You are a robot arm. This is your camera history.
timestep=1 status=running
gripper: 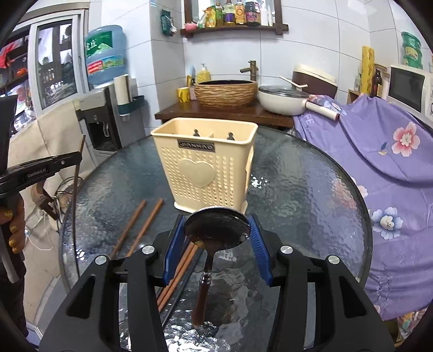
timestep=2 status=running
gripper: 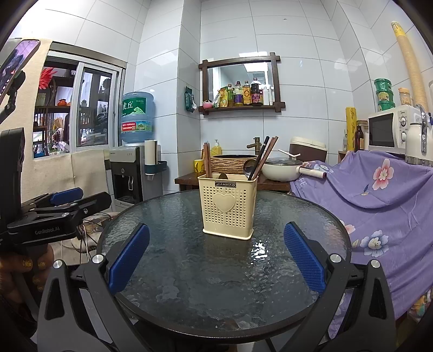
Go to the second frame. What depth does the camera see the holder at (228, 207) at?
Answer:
0.400 m
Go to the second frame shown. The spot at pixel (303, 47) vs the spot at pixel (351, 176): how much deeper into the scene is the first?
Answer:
0.306 m
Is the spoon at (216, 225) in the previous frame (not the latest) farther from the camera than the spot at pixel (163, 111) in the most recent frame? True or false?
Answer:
false
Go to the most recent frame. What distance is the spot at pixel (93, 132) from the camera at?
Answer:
1.034 m
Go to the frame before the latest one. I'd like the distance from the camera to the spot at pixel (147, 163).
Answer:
0.464 m
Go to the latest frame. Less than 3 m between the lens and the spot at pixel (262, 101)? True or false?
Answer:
true
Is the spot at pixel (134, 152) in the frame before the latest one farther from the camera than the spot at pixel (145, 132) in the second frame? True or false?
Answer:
false
